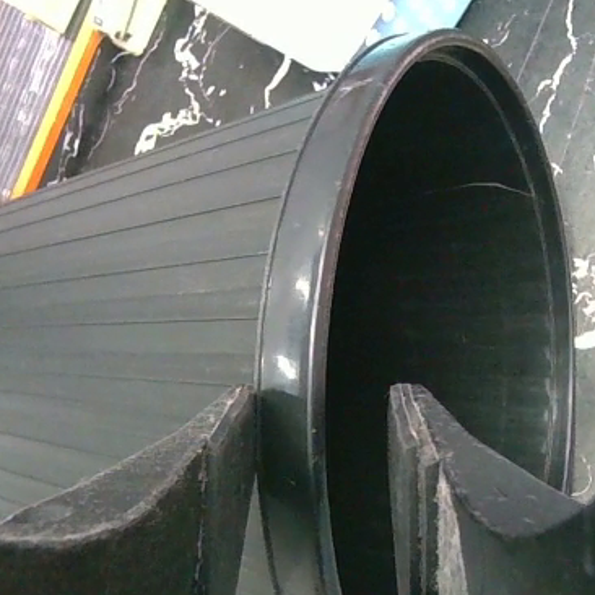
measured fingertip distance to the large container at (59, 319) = 106 millimeters
